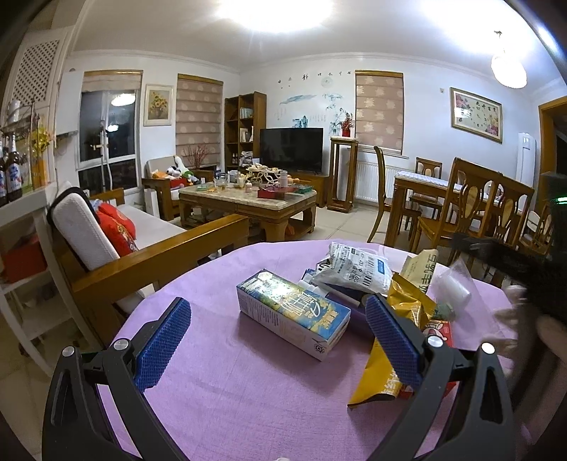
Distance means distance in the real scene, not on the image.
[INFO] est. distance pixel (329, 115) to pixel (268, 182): 2.1 m
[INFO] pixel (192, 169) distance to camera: 3.6 m
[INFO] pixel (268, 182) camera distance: 2.2 m
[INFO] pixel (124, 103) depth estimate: 2.3 m
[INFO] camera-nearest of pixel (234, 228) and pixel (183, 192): pixel (234, 228)
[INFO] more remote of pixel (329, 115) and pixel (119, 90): pixel (329, 115)
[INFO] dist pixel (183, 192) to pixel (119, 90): 2.2 m
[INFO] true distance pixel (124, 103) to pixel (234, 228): 3.2 m
